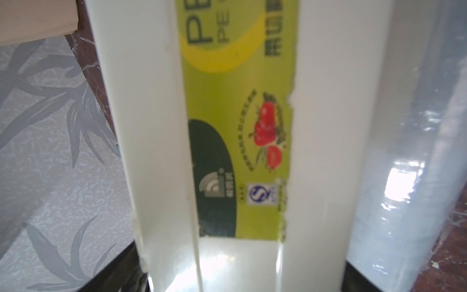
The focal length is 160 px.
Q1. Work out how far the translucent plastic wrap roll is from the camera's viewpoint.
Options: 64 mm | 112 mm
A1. 112 mm

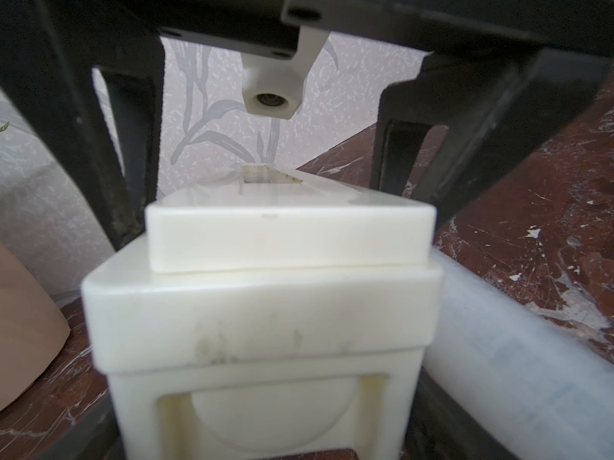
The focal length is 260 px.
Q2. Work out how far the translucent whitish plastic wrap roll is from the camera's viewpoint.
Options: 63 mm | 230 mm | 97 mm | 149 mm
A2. 97 mm

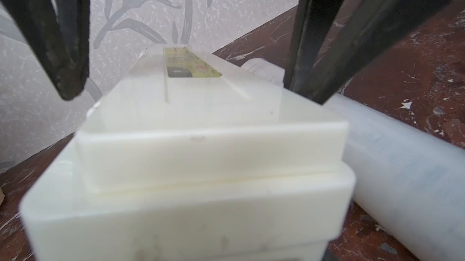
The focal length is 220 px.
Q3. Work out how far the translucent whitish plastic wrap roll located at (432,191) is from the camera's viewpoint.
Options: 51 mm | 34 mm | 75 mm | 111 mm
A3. 111 mm

